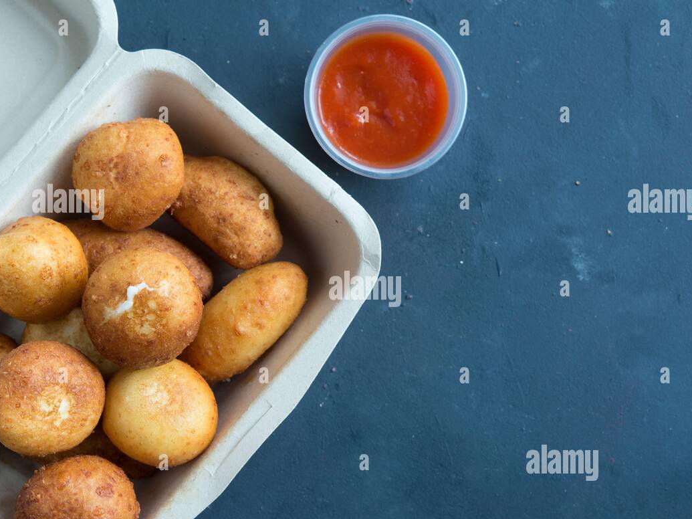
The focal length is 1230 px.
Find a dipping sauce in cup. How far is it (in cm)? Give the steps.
Pixel: (385, 95)
Edges: (345, 26), (426, 165)
Apparent span = sqrt((426 - 345)^2 + (165 - 26)^2) = 161 px
Actual span ≈ 6.8 cm
Distance = focal length * actual span / apparent span = 1230 * 6.8 / 161 = 52.0 cm
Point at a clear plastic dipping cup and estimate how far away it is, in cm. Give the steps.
Pixel: (438, 55)
Edges: (323, 43), (455, 138)
Apparent span = sqrt((455 - 323)^2 + (138 - 43)^2) = 163 px
Actual span ≈ 6.9 cm
Distance = focal length * actual span / apparent span = 1230 * 6.9 / 163 = 52.1 cm
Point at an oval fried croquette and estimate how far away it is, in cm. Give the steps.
Pixel: (247, 319)
Edges: (196, 370), (298, 267)
Apparent span = sqrt((298 - 196)^2 + (370 - 267)^2) = 145 px
Actual span ≈ 5.5 cm
Distance = focal length * actual span / apparent span = 1230 * 5.5 / 145 = 46.7 cm
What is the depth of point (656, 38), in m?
0.547
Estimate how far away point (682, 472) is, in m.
0.550
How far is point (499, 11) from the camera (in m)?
0.542
